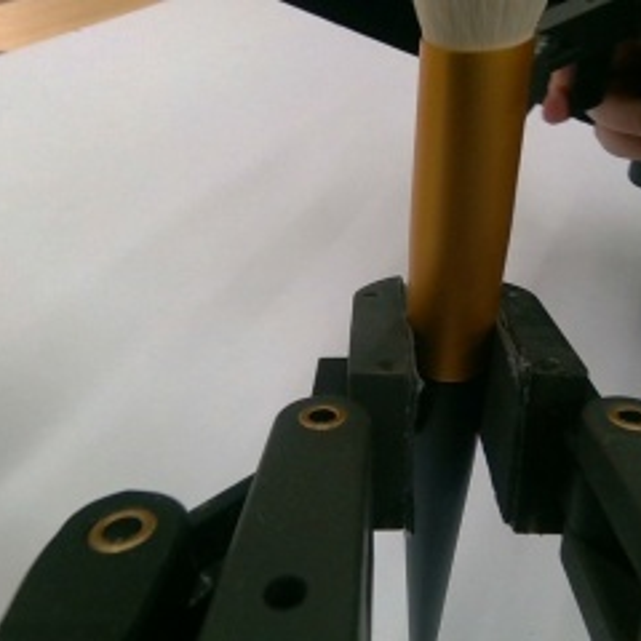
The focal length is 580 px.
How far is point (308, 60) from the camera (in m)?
0.480
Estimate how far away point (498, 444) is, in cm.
8.8
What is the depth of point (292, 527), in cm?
5.7
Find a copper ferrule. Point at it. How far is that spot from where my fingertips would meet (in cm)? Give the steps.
Where the fingertips would meet: pixel (431, 359), depth: about 11.4 cm
Copper ferrule: pixel (474, 81), depth: about 7.4 cm
Forward = object depth - fingertip depth = 7.4 - 11.4 = -4.0 cm
Right of the fingertips: about 0.2 cm
Down from the fingertips: about -3.8 cm
Distance = sqrt(forward^2 + right^2 + down^2) = sqrt((-4.0)^2 + 0.2^2 + (-3.8)^2) = 5.5 cm
